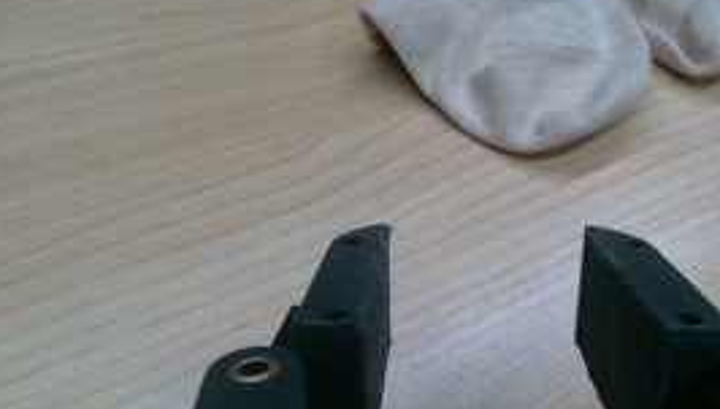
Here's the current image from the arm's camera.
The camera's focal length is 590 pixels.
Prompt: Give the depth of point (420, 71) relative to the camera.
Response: 19.0 cm

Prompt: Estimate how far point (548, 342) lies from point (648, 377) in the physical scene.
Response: 6.4 cm

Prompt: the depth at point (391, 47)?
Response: 20.7 cm

